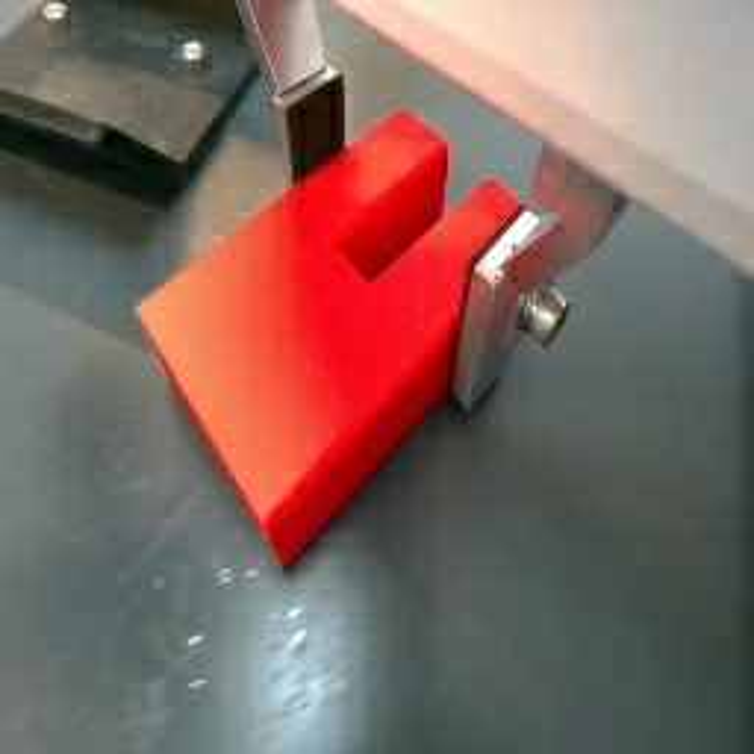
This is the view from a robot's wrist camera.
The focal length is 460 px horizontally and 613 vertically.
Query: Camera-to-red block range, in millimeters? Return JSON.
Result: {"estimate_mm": 125}
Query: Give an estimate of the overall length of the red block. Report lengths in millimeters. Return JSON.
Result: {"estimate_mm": 111}
